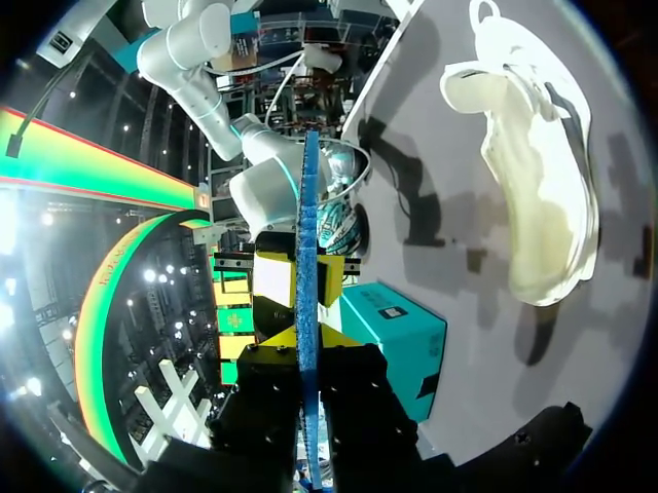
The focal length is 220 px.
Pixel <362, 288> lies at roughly 25.6 inches from the camera.
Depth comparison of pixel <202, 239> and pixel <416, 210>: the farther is pixel <202, 239>.
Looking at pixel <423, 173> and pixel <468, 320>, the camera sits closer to pixel <468, 320>.
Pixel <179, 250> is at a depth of 207.9 inches.
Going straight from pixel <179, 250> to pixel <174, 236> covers 17.0 inches.
